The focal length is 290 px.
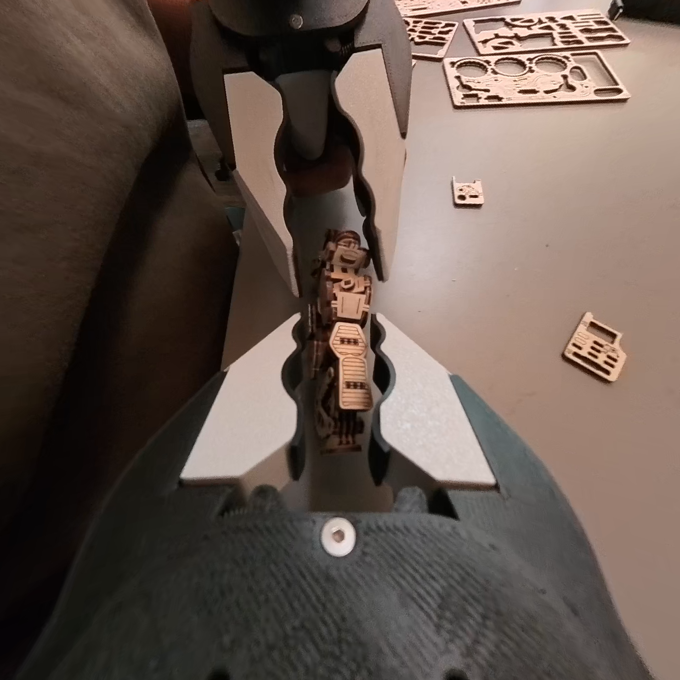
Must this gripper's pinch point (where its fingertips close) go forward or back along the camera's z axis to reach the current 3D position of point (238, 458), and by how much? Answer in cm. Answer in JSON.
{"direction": "back", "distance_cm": 8.6}

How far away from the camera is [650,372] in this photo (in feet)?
0.539

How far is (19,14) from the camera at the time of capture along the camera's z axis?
9.7cm

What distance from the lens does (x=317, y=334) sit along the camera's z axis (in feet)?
0.471

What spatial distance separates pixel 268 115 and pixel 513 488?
0.543 ft

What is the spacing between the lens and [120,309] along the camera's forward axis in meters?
0.148

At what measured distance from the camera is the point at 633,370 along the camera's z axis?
16.5cm

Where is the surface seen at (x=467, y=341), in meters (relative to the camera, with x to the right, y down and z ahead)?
(0.079, 0.001, 0.178)

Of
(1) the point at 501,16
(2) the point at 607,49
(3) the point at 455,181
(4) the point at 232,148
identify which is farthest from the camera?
(1) the point at 501,16

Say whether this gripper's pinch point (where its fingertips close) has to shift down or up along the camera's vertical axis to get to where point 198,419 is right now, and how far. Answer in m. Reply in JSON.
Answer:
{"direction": "down", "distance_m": 0.036}

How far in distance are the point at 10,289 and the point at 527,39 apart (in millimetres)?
530

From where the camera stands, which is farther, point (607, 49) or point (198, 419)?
point (607, 49)

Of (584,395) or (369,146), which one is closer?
(369,146)

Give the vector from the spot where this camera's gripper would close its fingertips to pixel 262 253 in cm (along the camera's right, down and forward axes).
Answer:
(-5.8, -5.1, 6.2)

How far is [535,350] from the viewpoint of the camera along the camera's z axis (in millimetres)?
173

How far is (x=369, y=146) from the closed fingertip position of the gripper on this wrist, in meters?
0.079

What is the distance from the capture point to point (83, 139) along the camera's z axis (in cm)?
11.1

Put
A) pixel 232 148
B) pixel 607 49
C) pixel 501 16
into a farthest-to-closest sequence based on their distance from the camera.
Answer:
pixel 501 16, pixel 607 49, pixel 232 148

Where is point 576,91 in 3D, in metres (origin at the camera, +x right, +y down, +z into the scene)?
(0.233, -0.245, 0.282)

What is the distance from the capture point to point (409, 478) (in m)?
0.068

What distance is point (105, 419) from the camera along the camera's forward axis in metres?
0.136

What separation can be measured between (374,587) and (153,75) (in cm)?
23.0

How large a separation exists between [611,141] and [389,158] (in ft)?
0.868

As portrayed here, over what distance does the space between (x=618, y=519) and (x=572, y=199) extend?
8.71 inches

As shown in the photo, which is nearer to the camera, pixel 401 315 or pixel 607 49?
pixel 401 315

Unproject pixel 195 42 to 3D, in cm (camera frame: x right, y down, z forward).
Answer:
(-6.4, -13.1, 12.6)

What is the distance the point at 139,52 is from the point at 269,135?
0.286 ft
